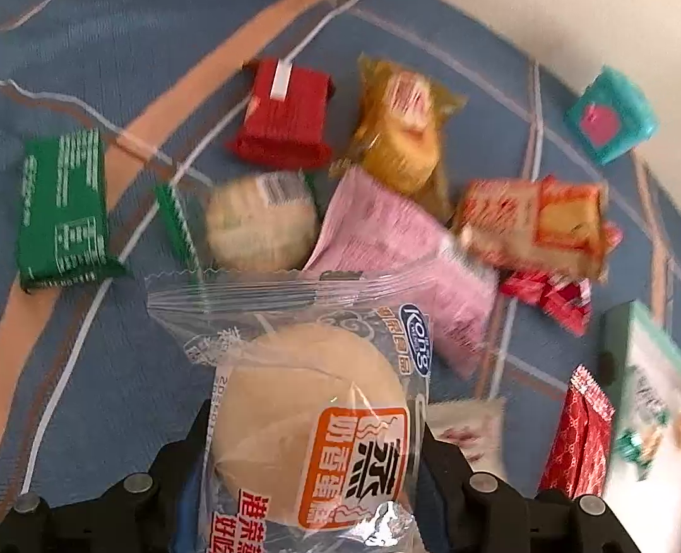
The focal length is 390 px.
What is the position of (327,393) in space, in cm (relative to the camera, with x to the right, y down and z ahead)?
(-0.2, 2.4, 7.6)

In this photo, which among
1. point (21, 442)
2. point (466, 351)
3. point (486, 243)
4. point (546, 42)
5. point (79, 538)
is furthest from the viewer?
point (546, 42)

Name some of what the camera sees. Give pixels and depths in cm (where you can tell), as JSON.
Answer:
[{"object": "pink pack", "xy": [401, 257]}, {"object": "red packet", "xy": [576, 432], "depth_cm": 13.7}, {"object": "yellow pack", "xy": [403, 136], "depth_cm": 18.3}, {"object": "orange cracker pack", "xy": [534, 223], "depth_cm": 17.7}, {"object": "red pack", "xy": [283, 113], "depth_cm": 18.2}, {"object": "tray", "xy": [649, 356]}]

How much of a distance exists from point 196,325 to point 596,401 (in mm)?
177

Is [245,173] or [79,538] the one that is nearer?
[79,538]

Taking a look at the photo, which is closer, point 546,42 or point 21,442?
point 21,442

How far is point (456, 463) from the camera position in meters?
0.078

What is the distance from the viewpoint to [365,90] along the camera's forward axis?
0.212 m

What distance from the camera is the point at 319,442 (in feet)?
0.238

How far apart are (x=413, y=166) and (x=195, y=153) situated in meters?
0.109

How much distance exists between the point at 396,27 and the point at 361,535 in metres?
0.351

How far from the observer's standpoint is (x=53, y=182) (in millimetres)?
129

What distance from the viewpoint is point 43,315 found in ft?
0.429

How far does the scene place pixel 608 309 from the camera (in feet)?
0.816

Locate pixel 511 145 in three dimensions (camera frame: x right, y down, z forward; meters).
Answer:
(0.134, -0.103, 0.271)

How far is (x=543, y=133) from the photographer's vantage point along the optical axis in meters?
0.299

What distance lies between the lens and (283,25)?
9.50 inches

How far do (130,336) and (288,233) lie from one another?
80 millimetres
